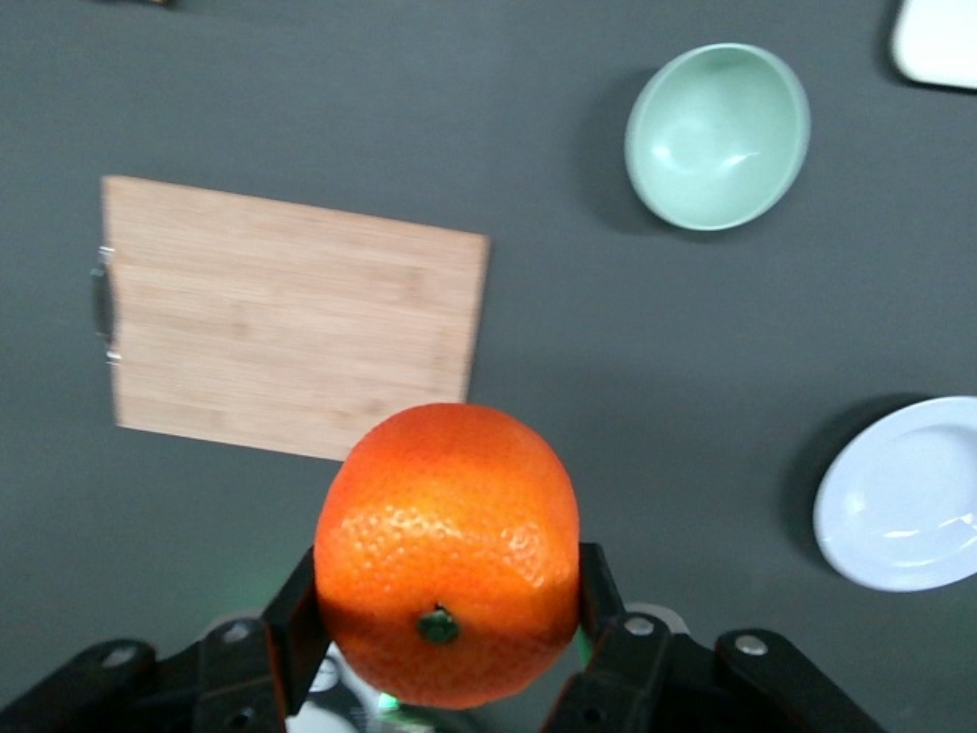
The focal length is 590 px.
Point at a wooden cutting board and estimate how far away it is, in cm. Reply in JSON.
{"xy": [277, 327], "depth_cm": 54.4}
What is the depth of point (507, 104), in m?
0.493
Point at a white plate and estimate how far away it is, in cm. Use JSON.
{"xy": [896, 495], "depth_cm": 59.6}
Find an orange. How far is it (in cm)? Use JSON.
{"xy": [449, 527], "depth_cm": 12.4}
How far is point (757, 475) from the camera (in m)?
0.605
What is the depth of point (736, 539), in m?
0.629
